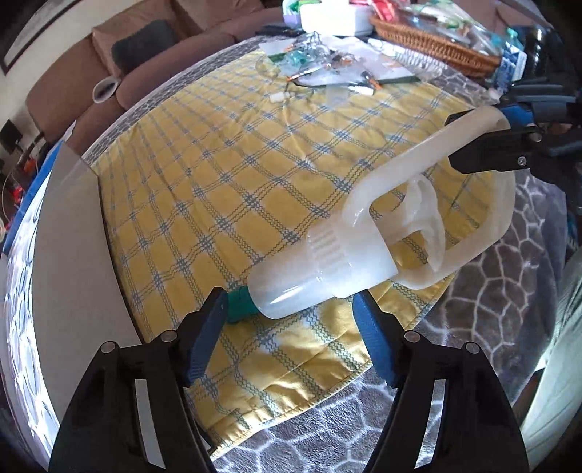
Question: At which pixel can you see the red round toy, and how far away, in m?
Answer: I don't see the red round toy anywhere in the frame.

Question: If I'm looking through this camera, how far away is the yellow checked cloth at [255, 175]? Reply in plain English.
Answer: In this image, the depth of the yellow checked cloth at [255, 175] is roughly 0.198m.

